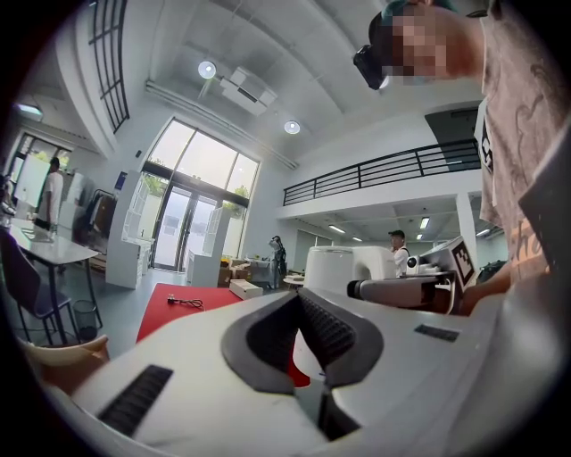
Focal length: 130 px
[request] Pick the farther one: pixel (x=332, y=223) or pixel (x=204, y=228).
(A) pixel (x=204, y=228)
(B) pixel (x=332, y=223)
[reply] B
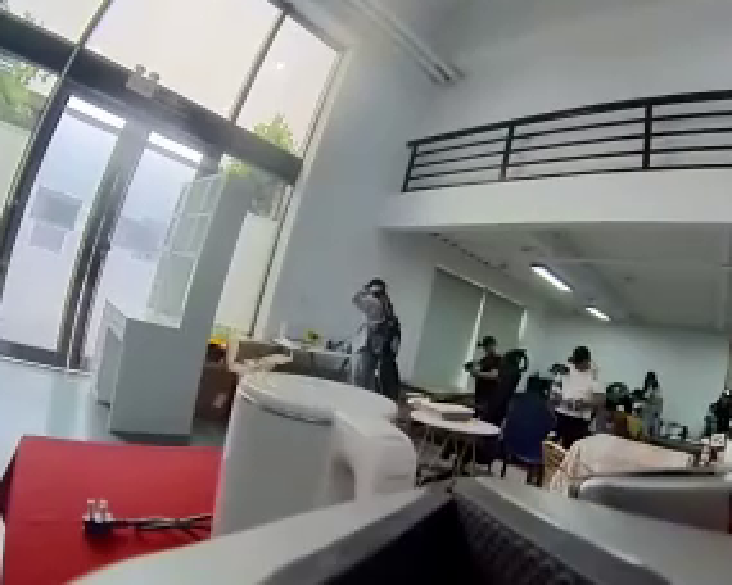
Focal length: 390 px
[request] Pick the farther one: the tall glazed doors at pixel (x=86, y=229) or pixel (x=471, y=242).
(A) the tall glazed doors at pixel (x=86, y=229)
(B) pixel (x=471, y=242)
[reply] B
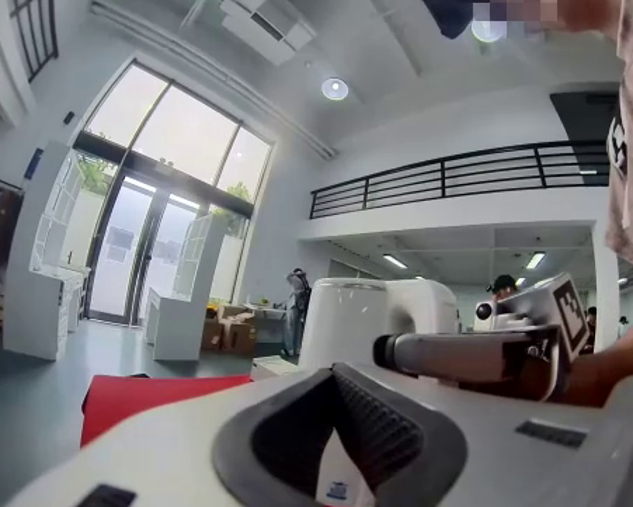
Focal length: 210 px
[request] Pick the farther one: pixel (x=230, y=327) or pixel (x=409, y=108).
(A) pixel (x=409, y=108)
(B) pixel (x=230, y=327)
[reply] A
